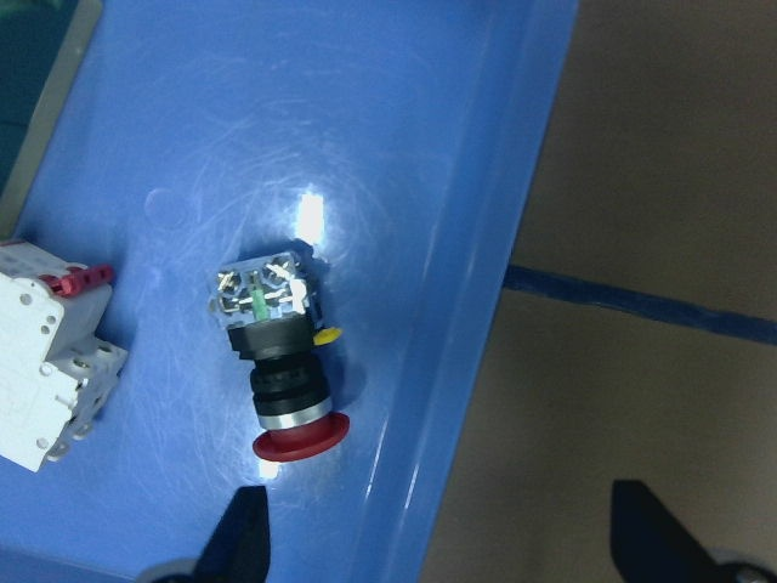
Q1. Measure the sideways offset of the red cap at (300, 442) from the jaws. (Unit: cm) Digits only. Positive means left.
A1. 4.5

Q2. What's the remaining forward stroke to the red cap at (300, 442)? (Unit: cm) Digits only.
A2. 4.1

